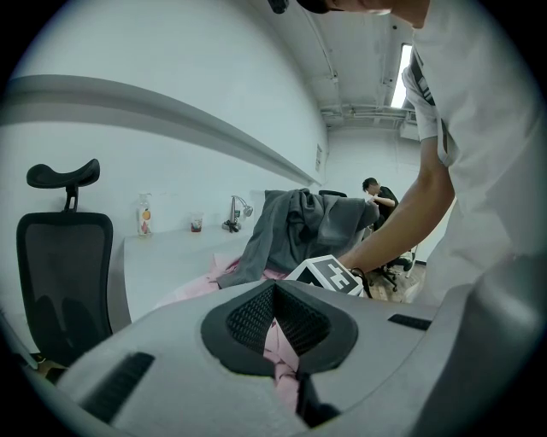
<question>How far off is the spot at pixel (x=167, y=217) from the grey garment at (x=294, y=226) (centimeters)?</question>
<answer>Approx. 77.5cm.</answer>
<question>How far off is the spot at pixel (x=342, y=144) from the spot at pixel (x=167, y=119) (centimeters)?</question>
<answer>Approx. 345.4cm.</answer>
<question>How far off is the spot at pixel (x=177, y=203) from the spot at pixel (x=255, y=147) (centimeters)?</question>
<answer>Approx. 83.3cm.</answer>
<question>How far off is the spot at pixel (x=353, y=132) from the spot at pixel (x=308, y=213) (centimeters)?</question>
<answer>Approx. 358.5cm.</answer>
